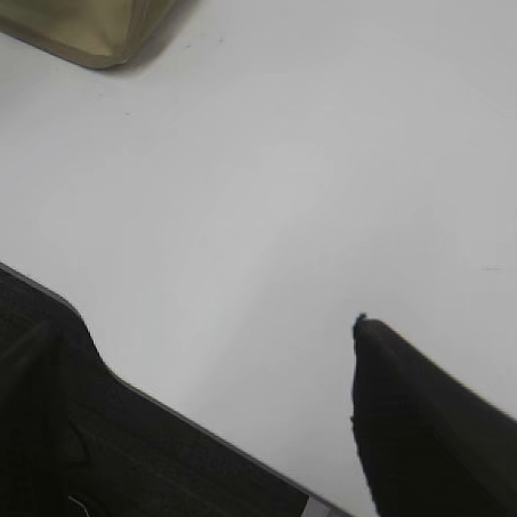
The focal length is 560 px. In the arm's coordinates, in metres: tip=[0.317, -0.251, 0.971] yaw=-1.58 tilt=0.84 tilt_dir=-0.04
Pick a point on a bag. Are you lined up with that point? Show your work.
Bag: at (91, 33)
Where the gripper would land if lowered vertically: (185, 486)
Offset right in the image ≈ -0.067 m
Offset up in the image ≈ 0.259 m
Image right, in the arm's axes = (cos(yaw), sin(yaw)) = (cos(-1.58), sin(-1.58)) = (-0.009, -1.000)
Image up, in the arm's axes = (-sin(yaw), cos(yaw)) = (1.000, -0.009)
Move = offset right · image right + offset up · image up = -0.067 · (-0.009, -1.000) + 0.259 · (1.000, -0.009) = (0.260, 0.065) m
Goal = tip + move = (0.317, -0.251) + (0.260, 0.065) = (0.577, -0.186) m
Length of the move = √(0.260² + 0.065²) = 0.268 m
Lined up (within 0.02 m)? 0.268 ≥ 0.02, so no
